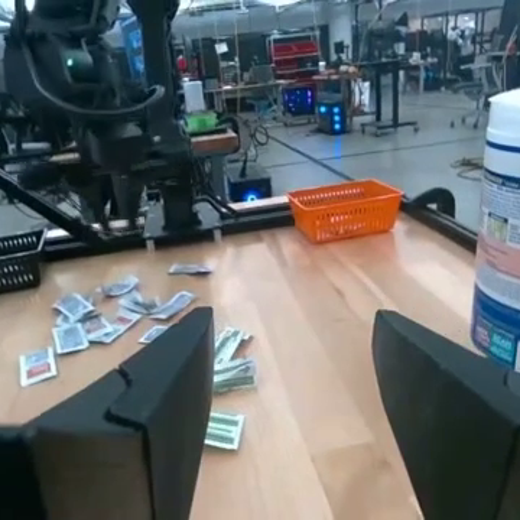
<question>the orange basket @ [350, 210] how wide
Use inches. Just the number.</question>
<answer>6.2</answer>
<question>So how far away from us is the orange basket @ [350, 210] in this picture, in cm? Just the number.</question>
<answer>68.1</answer>
